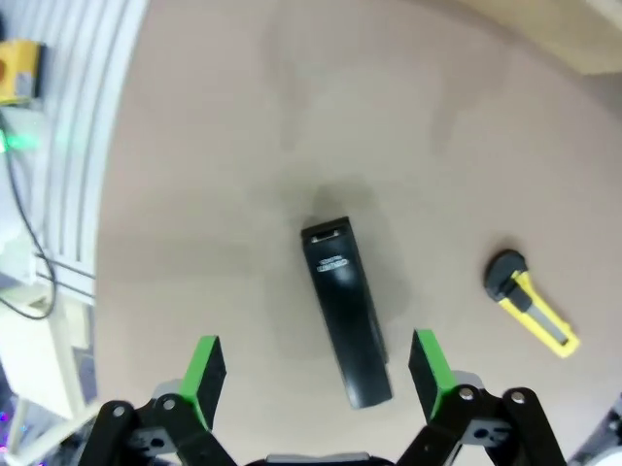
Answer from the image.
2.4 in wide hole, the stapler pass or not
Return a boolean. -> true
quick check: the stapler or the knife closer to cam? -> the stapler
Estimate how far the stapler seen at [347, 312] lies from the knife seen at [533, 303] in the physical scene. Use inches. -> 6.2 in
